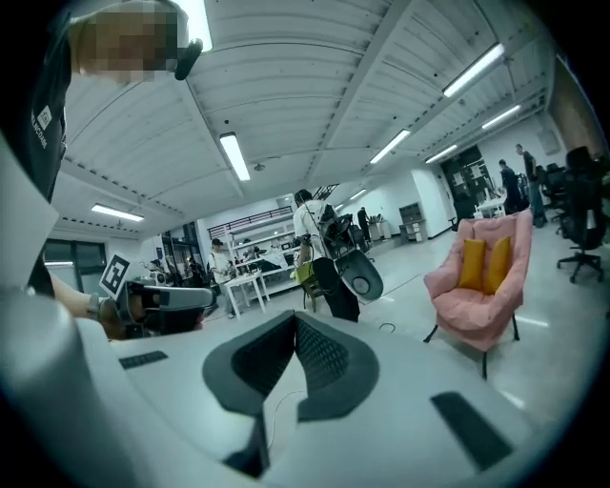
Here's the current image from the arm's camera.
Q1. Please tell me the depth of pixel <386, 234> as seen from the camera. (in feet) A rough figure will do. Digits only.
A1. 17

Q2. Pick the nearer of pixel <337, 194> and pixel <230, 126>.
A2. pixel <230, 126>

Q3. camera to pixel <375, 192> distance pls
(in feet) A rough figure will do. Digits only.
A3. 17

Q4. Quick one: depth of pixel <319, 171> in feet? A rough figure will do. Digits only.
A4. 12

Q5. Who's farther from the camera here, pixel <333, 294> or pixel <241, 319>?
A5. pixel <241, 319>

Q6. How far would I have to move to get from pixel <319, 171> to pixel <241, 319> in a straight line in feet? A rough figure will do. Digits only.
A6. 13

